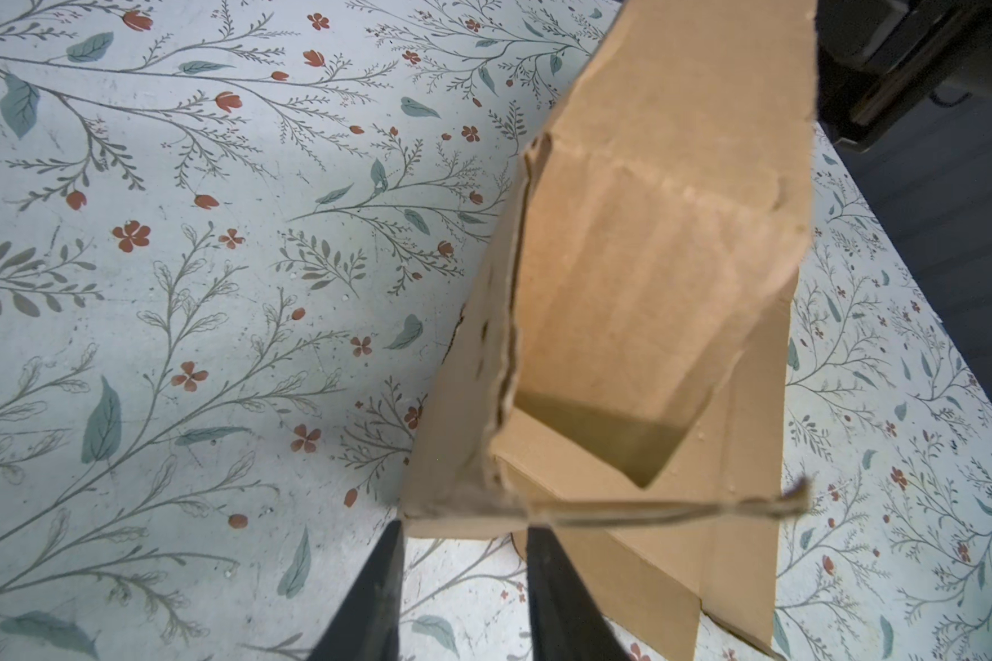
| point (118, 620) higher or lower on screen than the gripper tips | lower |
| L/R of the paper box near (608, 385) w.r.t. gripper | right |
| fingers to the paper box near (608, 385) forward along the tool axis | 0.5cm |
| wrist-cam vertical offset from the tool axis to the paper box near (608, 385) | up 4.0cm |
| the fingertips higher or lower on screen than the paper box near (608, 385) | lower |
